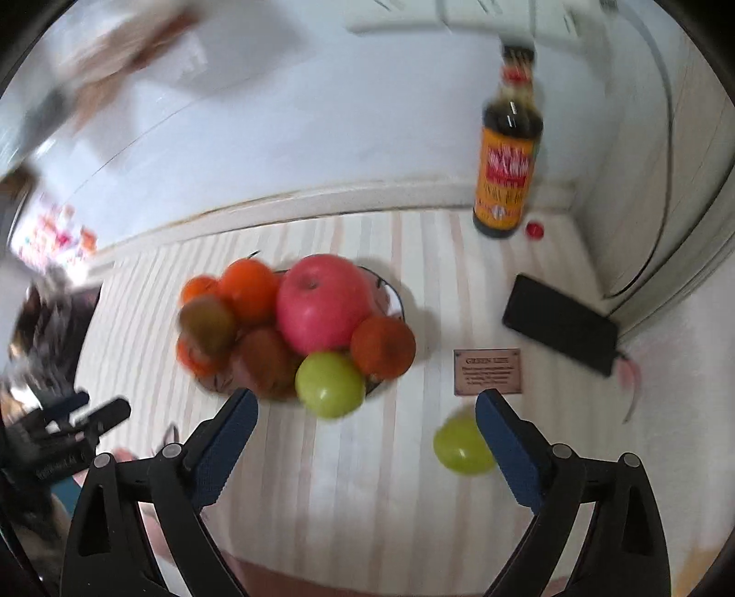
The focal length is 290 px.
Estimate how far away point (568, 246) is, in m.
0.308
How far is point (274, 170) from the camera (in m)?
0.336
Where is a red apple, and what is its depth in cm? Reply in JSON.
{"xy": [325, 295], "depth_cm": 23.5}
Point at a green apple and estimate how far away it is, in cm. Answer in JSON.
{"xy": [330, 386], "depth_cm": 21.1}
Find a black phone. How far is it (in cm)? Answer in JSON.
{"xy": [542, 313], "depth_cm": 27.1}
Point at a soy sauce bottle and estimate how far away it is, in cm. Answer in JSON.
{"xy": [511, 119], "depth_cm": 19.0}
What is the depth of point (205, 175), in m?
0.331
